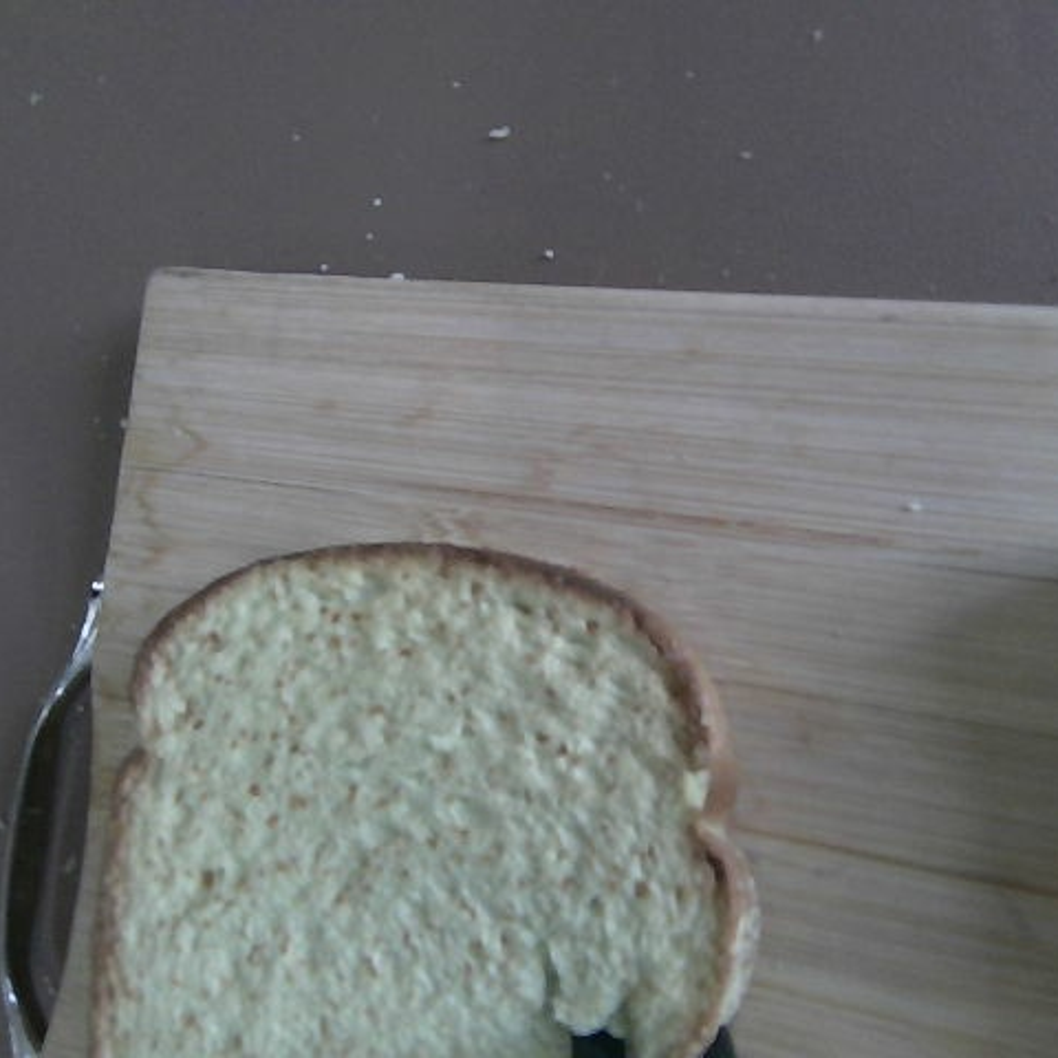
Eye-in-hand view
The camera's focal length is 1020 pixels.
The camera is 18.6 cm above the table.
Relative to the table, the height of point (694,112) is 0.0 cm.
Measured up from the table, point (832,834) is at 1.6 cm.
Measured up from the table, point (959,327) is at 1.6 cm.
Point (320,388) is 1.6 cm above the table.
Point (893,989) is 1.5 cm above the table.
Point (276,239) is 0.0 cm above the table.
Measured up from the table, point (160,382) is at 1.7 cm.
